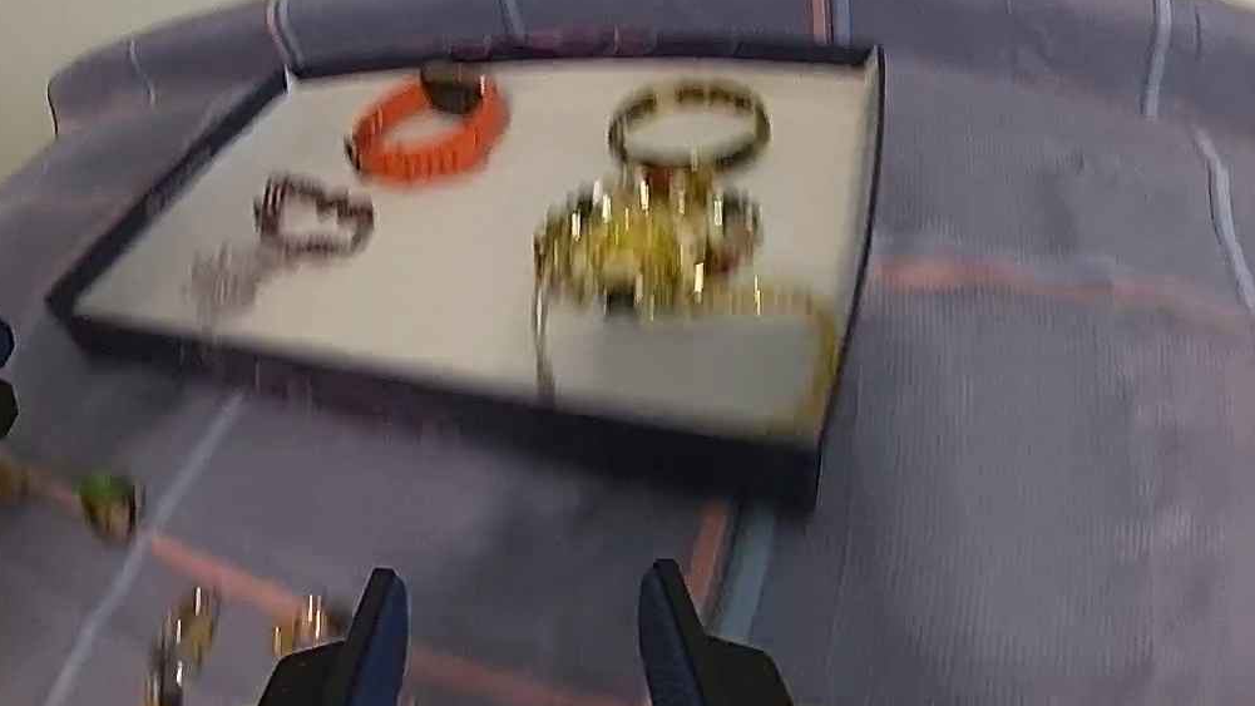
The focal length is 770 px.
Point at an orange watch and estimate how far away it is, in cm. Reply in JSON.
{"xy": [467, 95], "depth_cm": 31.3}
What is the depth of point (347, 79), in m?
0.363
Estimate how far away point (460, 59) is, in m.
0.324
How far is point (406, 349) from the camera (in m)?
0.241
